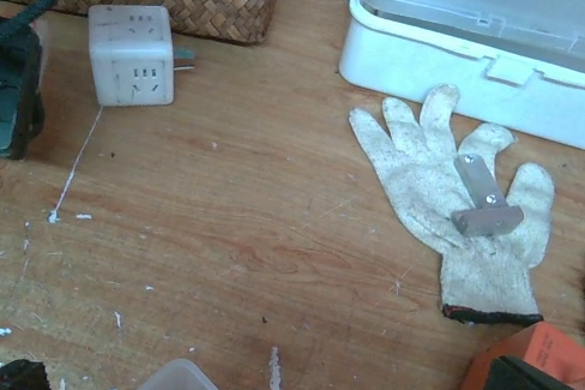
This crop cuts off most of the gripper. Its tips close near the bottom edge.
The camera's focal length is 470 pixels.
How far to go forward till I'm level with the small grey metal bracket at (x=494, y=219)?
22.8 cm
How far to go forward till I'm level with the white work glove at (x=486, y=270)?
20.3 cm
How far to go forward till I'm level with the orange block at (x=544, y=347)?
11.3 cm
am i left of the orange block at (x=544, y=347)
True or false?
true
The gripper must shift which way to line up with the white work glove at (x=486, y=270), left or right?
right
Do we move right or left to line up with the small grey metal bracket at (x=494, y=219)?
right
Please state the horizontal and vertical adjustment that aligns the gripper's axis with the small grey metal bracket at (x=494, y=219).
16.1 cm to the right, 7.6 cm down
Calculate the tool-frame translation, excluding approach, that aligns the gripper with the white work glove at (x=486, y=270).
15.1 cm to the right, 10.4 cm down
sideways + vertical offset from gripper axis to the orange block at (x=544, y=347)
14.1 cm to the right, 9.1 cm down
